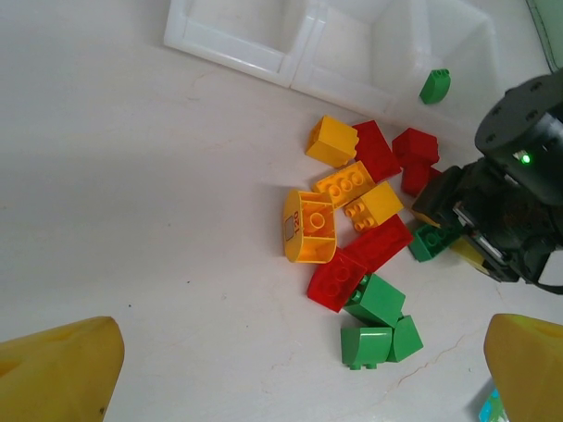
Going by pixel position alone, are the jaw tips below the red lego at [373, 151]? Yes.
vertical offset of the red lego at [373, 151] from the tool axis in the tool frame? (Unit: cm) Move the gripper 4.6 centimetres down.
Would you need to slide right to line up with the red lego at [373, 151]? yes
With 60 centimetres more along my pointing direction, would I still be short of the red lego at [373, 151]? no
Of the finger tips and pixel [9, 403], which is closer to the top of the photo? The finger tips are nearer the top of the photo than pixel [9, 403].
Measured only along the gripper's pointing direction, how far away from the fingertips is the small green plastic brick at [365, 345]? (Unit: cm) About 14.4 centimetres.
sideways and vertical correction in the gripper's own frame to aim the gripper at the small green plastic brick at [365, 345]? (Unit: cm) You'd move 5.3 centimetres right and 16.1 centimetres down.
